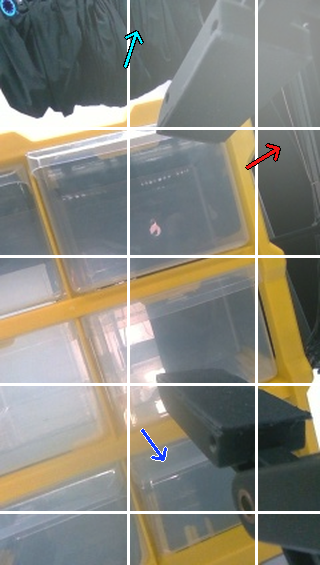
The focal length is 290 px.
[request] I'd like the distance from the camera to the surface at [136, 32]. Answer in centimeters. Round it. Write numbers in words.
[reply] one hundred twenty-eight centimetres
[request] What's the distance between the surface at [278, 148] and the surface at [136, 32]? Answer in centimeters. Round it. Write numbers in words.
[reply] eighty-two centimetres
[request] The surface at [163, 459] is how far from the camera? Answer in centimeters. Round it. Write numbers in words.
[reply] nineteen centimetres
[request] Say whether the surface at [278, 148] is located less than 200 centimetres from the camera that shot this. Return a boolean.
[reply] true
